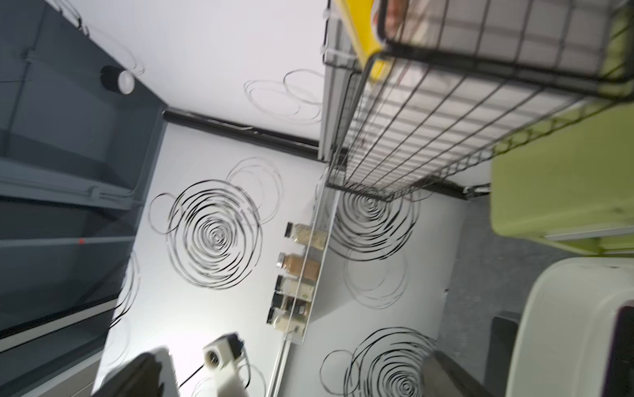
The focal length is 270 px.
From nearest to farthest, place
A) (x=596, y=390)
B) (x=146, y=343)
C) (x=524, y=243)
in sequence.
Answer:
(x=596, y=390), (x=524, y=243), (x=146, y=343)

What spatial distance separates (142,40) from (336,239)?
0.652m

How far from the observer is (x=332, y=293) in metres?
0.817

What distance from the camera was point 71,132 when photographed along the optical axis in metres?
2.411

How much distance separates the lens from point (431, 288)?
32.15 inches

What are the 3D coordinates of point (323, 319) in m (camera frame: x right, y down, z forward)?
(0.015, 0.341, 0.810)

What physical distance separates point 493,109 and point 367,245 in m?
0.732

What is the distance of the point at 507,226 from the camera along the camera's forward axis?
0.318m

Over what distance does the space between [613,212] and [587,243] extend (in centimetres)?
13.1

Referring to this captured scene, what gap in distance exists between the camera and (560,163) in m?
0.265

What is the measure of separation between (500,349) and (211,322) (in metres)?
0.721

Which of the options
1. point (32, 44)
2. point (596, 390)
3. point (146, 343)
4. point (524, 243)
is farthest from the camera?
point (32, 44)

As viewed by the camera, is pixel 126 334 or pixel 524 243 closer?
pixel 524 243

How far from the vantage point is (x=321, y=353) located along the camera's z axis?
2.625 feet

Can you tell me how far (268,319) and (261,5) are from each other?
25.64 inches

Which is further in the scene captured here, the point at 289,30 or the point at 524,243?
the point at 524,243

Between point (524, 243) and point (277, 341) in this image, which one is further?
point (277, 341)

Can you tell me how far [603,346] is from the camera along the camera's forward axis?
0.363 m

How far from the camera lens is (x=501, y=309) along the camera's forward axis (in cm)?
55.0

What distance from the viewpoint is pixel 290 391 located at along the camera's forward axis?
2.579ft

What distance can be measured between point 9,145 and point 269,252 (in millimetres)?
2615

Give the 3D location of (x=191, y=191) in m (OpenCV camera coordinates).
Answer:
(-0.403, -0.022, 0.836)

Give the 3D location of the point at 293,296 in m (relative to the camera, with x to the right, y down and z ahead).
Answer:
(-0.066, 0.245, 0.713)
